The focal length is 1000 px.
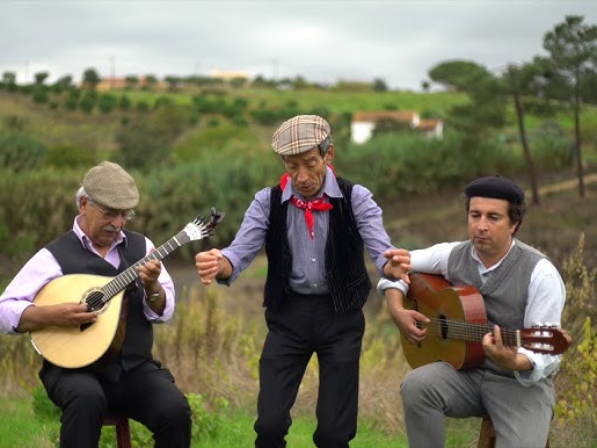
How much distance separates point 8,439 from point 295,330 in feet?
8.62

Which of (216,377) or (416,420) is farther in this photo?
(216,377)

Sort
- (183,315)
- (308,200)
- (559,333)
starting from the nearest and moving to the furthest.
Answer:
(559,333), (308,200), (183,315)

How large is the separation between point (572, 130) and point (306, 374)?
16.9 meters

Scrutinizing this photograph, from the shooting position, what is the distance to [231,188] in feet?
111

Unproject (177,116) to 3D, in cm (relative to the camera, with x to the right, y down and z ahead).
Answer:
(-572, -509, 4742)

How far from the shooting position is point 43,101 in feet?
125

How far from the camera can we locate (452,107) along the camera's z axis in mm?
33296

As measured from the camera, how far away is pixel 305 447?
723 cm

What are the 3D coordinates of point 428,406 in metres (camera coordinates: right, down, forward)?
(0.67, 0.94, 5.14)

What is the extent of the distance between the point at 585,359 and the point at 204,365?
4154 millimetres

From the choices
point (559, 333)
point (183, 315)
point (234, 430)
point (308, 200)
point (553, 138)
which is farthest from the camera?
point (553, 138)

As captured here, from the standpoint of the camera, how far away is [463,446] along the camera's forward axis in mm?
7566

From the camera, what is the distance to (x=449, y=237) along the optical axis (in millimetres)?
27537

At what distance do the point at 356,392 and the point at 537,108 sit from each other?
19881 mm

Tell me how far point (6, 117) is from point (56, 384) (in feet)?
91.3

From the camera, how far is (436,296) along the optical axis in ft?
17.6

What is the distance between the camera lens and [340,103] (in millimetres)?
61650

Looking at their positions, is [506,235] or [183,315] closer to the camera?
[506,235]

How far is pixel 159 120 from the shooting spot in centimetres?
4616

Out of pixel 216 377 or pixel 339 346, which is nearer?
pixel 339 346

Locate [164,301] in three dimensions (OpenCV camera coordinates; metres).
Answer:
(-0.75, 0.43, 5.54)

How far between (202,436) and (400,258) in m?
2.63
